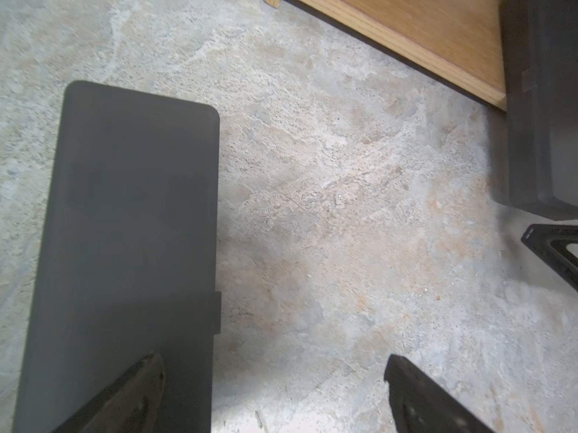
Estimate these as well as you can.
### What depth would a depth sensor at the camera report for the point at 204,52? Round it.
6 inches

### What depth would a depth sensor at the camera report for the point at 284,246? Round it.
6 inches

### What depth would a depth sensor at the camera report for the point at 554,371? Round it.
8 inches

### What depth would a depth sensor at the camera report for the point at 340,378? Round it.
6 inches

